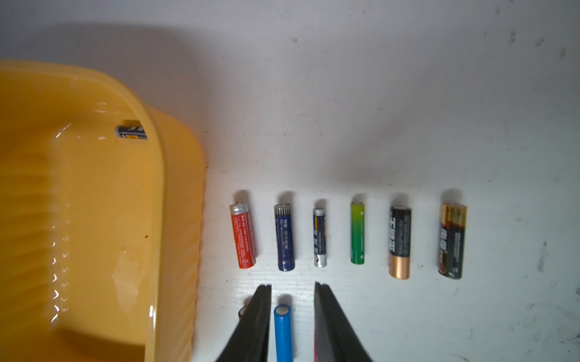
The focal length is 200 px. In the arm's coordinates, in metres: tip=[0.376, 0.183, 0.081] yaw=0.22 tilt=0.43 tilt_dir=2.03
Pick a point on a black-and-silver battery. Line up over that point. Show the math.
Black-and-silver battery: at (319, 213)
Where the gripper would land: (299, 243)
Error right in the picture ≈ 0.015 m
Error up in the picture ≈ 0.025 m
Picture right, in the arm's axes = (cos(yaw), sin(yaw)) = (cos(0.22), sin(0.22)) = (0.976, 0.218)
Picture up, in the arm's axes = (-sin(yaw), cos(yaw)) = (-0.218, 0.976)
Move = error right * picture right + error up * picture up = 0.015 * (0.976, 0.218) + 0.025 * (-0.218, 0.976) = (0.009, 0.028) m
Target = tip + move = (0.376, 0.183) + (0.009, 0.028) = (0.385, 0.211) m
Length of the move = sqrt(0.009^2 + 0.028^2) = 0.029 m
Lined up before moving (within 0.02 m)? 0.029 >= 0.02, so no
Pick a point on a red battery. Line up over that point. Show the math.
Red battery: at (238, 209)
Where the gripper would land: (299, 243)
Error right in the picture ≈ -0.045 m
Error up in the picture ≈ 0.028 m
Picture right, in the arm's axes = (cos(yaw), sin(yaw)) = (cos(0.22), sin(0.22)) = (0.976, 0.218)
Picture up, in the arm's axes = (-sin(yaw), cos(yaw)) = (-0.218, 0.976)
Move = error right * picture right + error up * picture up = -0.045 * (0.976, 0.218) + 0.028 * (-0.218, 0.976) = (-0.050, 0.018) m
Target = tip + move = (0.376, 0.183) + (-0.050, 0.018) = (0.326, 0.201) m
Length of the move = sqrt((-0.050)^2 + 0.018^2) = 0.053 m
Lined up before moving (within 0.02 m)? 0.053 >= 0.02, so no
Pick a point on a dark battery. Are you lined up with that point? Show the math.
Dark battery: at (454, 211)
Where the gripper would land: (299, 243)
Error right in the picture ≈ 0.107 m
Error up in the picture ≈ 0.029 m
Picture right, in the arm's axes = (cos(yaw), sin(yaw)) = (cos(0.22), sin(0.22)) = (0.976, 0.218)
Picture up, in the arm's axes = (-sin(yaw), cos(yaw)) = (-0.218, 0.976)
Move = error right * picture right + error up * picture up = 0.107 * (0.976, 0.218) + 0.029 * (-0.218, 0.976) = (0.098, 0.052) m
Target = tip + move = (0.376, 0.183) + (0.098, 0.052) = (0.474, 0.235) m
Length of the move = sqrt(0.098^2 + 0.052^2) = 0.111 m
Lined up (within 0.02 m)? 0.111 >= 0.02, so no
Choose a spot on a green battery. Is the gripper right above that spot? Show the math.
Green battery: at (357, 206)
Where the gripper would land: (299, 243)
Error right in the picture ≈ 0.043 m
Error up in the picture ≈ 0.030 m
Picture right, in the arm's axes = (cos(yaw), sin(yaw)) = (cos(0.22), sin(0.22)) = (0.976, 0.218)
Picture up, in the arm's axes = (-sin(yaw), cos(yaw)) = (-0.218, 0.976)
Move = error right * picture right + error up * picture up = 0.043 * (0.976, 0.218) + 0.030 * (-0.218, 0.976) = (0.035, 0.039) m
Target = tip + move = (0.376, 0.183) + (0.035, 0.039) = (0.411, 0.222) m
Length of the move = sqrt(0.035^2 + 0.039^2) = 0.052 m
Lined up (within 0.02 m)? 0.052 >= 0.02, so no
